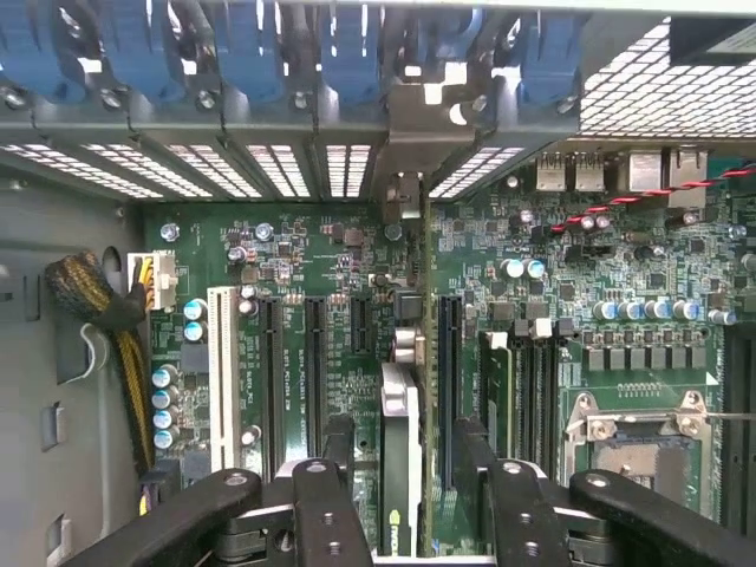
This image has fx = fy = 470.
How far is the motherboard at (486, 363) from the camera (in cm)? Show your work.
True size ≈ 27.3 cm
Endpoints: (153, 380), (721, 352)
Size in pixels = √((721 - 153)² + (380 - 352)²) = 569 px
Distance = focal length × true size / size in pixels = 470 × 27.3 / 569 = 22.6 cm
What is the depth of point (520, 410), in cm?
22.3
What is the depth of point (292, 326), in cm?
21.5
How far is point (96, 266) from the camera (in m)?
0.147
